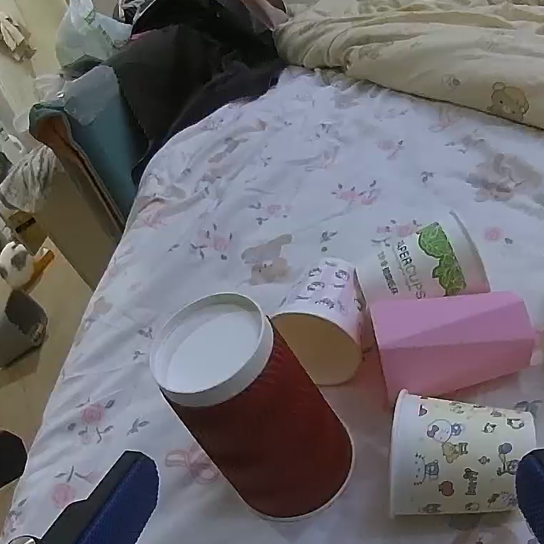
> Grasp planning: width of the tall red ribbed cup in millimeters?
62 mm
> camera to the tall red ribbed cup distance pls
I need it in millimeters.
176 mm
